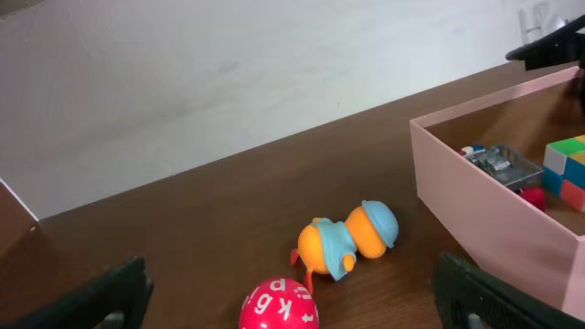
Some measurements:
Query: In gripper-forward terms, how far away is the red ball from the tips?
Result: Roughly 7.6 centimeters
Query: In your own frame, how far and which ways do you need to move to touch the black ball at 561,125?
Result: Black ball not found
